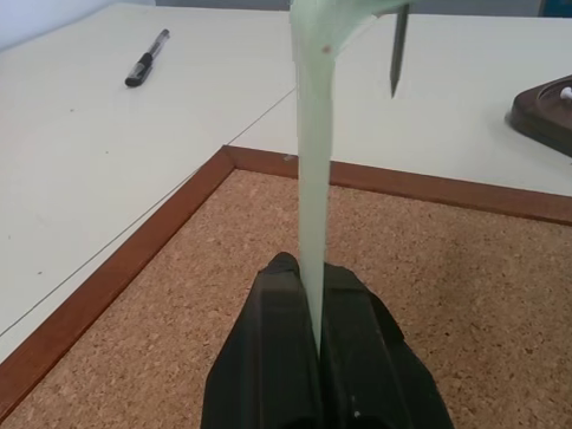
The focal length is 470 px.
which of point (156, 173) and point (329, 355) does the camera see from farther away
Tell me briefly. Point (156, 173), by depth.
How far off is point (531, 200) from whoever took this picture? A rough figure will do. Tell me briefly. Depth: 210 millimetres.
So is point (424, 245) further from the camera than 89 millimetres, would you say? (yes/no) Yes.
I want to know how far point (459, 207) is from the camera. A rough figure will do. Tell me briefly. That's 215 millimetres.
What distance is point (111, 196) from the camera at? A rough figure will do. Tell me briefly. Looks like 271 millimetres.
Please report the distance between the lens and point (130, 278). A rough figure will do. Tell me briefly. Somewhere near 194 millimetres.
